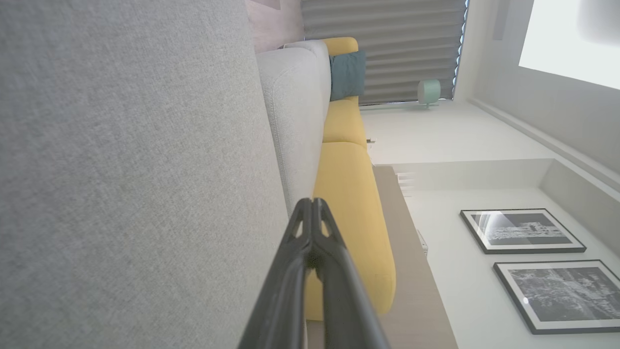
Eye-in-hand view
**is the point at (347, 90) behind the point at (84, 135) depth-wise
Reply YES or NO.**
YES

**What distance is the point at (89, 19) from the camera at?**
12.2 cm or so.

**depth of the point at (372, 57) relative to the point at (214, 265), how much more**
About 318.8 cm.

